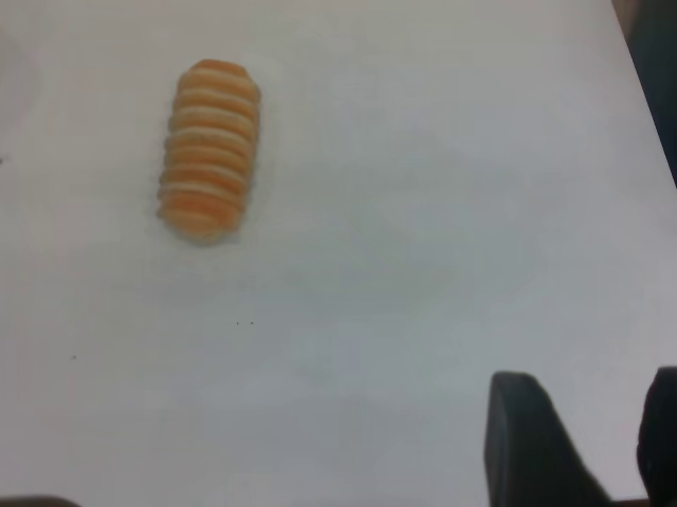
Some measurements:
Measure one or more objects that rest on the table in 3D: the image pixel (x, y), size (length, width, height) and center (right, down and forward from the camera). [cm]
1. orange striped bread roll: [212, 141]; [14.0, 6.0, 4.2]; [-9.1, -7.3, 47.2] cm

